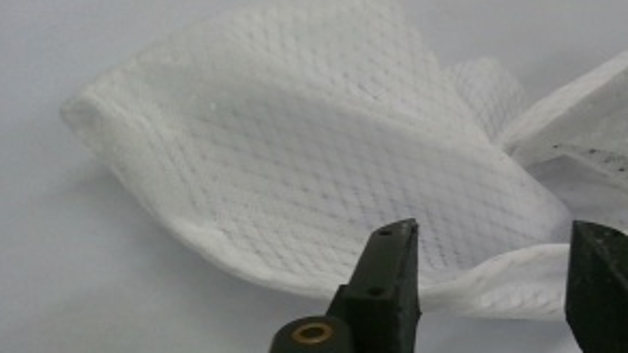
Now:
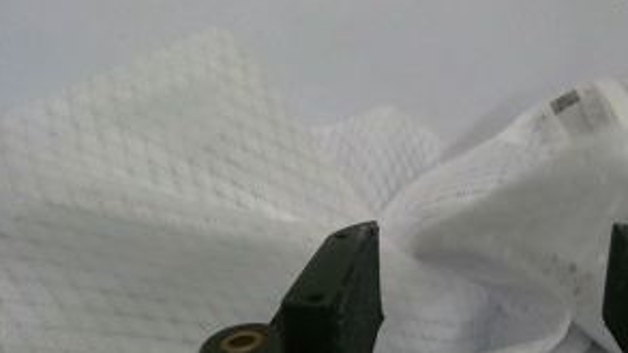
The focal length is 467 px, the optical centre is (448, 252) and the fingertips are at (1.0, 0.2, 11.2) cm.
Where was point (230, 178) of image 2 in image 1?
[372, 93]
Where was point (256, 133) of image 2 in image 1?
[396, 60]
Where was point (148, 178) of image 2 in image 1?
[315, 81]
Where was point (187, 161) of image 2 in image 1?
[342, 74]
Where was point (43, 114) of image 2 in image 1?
[245, 19]
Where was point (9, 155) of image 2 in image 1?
[226, 42]
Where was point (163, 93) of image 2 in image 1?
[330, 17]
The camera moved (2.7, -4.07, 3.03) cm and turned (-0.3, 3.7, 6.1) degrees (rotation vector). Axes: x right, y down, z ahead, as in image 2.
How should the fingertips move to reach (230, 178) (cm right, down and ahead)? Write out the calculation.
Same point in image 1: (372, 93)
Lens distortion: small
Without the rotation = (372, 93) rotated by (0.3, -3.7, -6.1) degrees = (324, 99)
Disparity in x = 324 − 230 = 94 px
Pixels from centre = 324 − 448 = -124 px
Depth = (focal length × move right − pixels from centre × move ahead) / disparity = (467 × 2.7 − (-124) × 3.03) / 94 = (1260.9 − (-375.72)) / 94 = 1636.62 / 94 = 17.4 cm
Right of the camera = (x − centre x) × depth / focal length = (230 − 448) × 17.4 / 467 = -8.1 cm
Down from the camera = (y − centre y) × depth / focal length = (178 − 252) × 17.4 / 467 = -2.8 cm
From the fingertips = (right, down, depth) − fingertips = (-8.1, -2.8, 17.4) − (1.0, 0.2, 11.2) = (-9.1, -3.0, 6.2) cm
Would closing now pinch that exact spot? no
